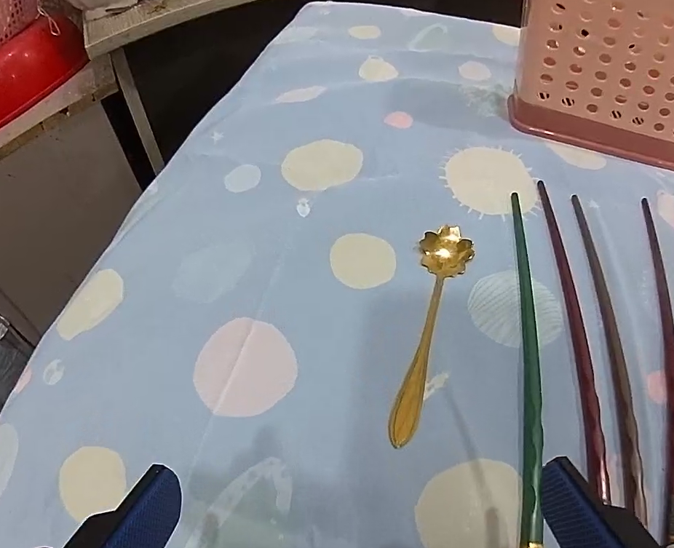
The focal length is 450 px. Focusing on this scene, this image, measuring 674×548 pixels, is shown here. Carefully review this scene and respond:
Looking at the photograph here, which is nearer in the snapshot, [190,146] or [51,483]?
[51,483]

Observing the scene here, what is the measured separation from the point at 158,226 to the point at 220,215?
0.133ft

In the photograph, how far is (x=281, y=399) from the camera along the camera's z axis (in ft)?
0.598

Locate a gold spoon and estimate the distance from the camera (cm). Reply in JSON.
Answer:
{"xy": [424, 335], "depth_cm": 20.1}

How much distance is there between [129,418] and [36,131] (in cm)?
49.0

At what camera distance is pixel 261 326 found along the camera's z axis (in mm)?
207

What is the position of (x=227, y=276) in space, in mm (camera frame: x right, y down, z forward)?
(-57, 1, 228)

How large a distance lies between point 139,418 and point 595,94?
349mm

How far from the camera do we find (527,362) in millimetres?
187

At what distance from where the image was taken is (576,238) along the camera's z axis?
0.235 m

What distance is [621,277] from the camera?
0.703 ft

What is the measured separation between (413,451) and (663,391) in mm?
129

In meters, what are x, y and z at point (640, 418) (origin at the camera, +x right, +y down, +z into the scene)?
(0.138, 0.062, 0.163)

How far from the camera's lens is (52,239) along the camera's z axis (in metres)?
0.579

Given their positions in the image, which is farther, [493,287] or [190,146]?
[190,146]

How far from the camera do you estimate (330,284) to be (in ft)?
0.727

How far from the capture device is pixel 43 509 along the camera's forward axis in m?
0.146

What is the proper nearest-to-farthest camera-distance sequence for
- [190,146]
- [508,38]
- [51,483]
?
[51,483]
[190,146]
[508,38]
